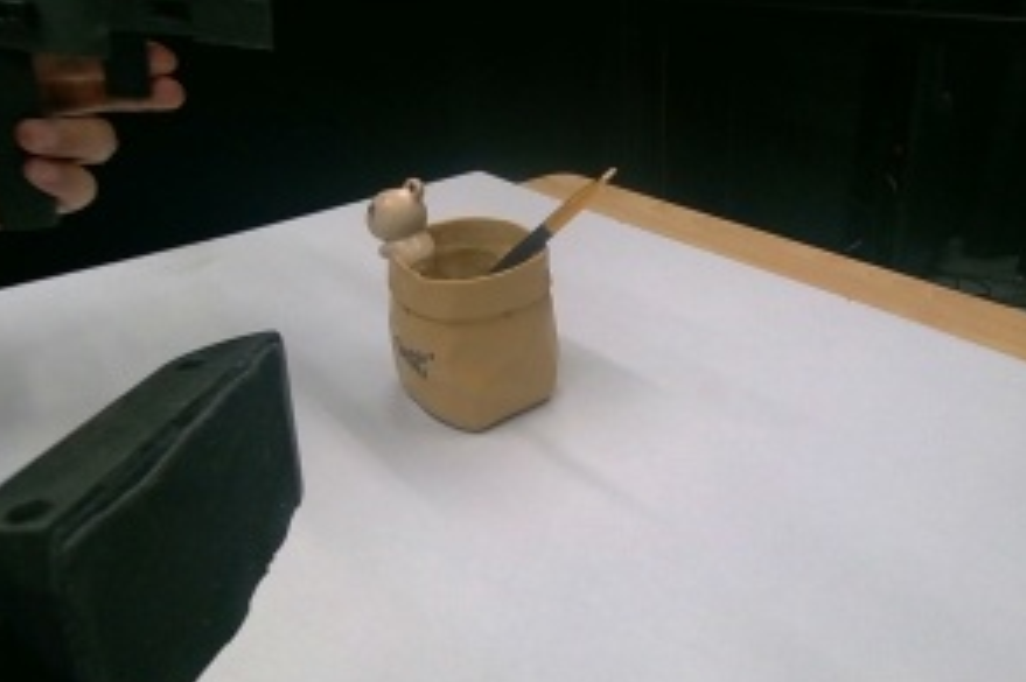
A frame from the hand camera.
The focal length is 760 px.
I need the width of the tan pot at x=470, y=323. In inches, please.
Around 2.9 in, I'd say.
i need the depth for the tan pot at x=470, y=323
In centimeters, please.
Roughly 32.3 cm from the viewpoint.
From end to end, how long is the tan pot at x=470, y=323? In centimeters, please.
Somewhere around 10.5 cm.
